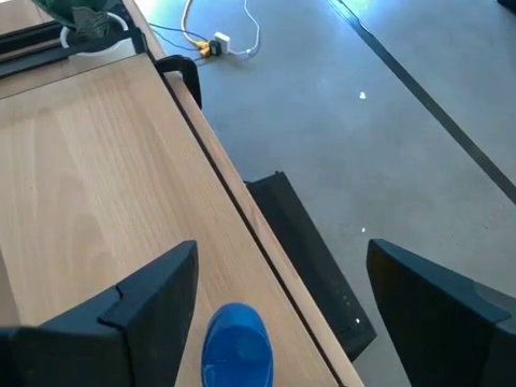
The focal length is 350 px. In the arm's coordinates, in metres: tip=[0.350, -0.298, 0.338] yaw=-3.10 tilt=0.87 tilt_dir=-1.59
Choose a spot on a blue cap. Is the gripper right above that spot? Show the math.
Blue cap: at (238, 349)
Where the gripper would land: (260, 316)
Error right in the picture ≈ -0.013 m
Error up in the picture ≈ -0.019 m
Picture right, in the arm's axes = (cos(yaw), sin(yaw)) = (cos(-3.10), sin(-3.10)) = (-0.999, -0.042)
Picture up, in the arm's axes = (-sin(yaw), cos(yaw)) = (0.042, -0.999)
Move = error right × picture right + error up × picture up = -0.013 × (-0.999, -0.042) + (-0.019) × (0.042, -0.999) = (0.012, 0.020) m
New position = tip + move = (0.350, -0.298) + (0.012, 0.020) = (0.362, -0.278) m
Length of the move = √(0.012² + 0.020²) = 0.023 m
Lined up (within 0.02 m)? 0.023 ≥ 0.02, so no
